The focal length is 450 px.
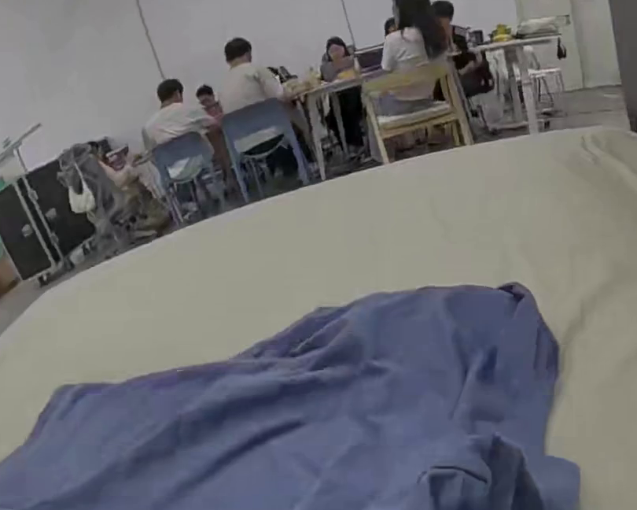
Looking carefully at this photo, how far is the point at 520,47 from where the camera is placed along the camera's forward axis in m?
2.508

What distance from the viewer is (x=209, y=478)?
33.7 cm

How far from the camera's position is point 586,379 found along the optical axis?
296 millimetres

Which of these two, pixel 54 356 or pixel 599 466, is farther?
pixel 54 356

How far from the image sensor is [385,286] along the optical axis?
55.8 centimetres

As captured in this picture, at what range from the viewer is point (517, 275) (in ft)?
1.549

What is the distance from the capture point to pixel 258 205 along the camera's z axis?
127.6cm

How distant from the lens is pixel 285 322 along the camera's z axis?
0.567 m

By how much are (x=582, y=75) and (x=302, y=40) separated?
3.743 metres

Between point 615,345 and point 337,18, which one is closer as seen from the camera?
point 615,345

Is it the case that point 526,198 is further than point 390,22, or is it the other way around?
point 390,22

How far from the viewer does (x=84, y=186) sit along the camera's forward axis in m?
3.732

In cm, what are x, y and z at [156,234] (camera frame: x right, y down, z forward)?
(-158.4, -24.5, 429.7)

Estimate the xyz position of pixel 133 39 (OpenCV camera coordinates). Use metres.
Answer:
(-2.770, -3.134, 5.856)

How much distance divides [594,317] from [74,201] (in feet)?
14.090

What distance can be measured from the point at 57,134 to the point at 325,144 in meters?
5.231

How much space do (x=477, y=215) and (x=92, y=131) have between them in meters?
7.276

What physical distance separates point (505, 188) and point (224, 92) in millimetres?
2776

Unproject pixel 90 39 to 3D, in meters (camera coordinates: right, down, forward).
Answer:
(-3.551, -3.307, 5.932)

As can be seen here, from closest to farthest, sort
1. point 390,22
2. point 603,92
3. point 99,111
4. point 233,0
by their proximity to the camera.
point 390,22
point 603,92
point 233,0
point 99,111

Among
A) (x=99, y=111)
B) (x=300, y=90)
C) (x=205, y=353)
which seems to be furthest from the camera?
(x=99, y=111)

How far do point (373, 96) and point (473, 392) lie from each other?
271.8 centimetres

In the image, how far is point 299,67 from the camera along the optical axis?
18.748ft
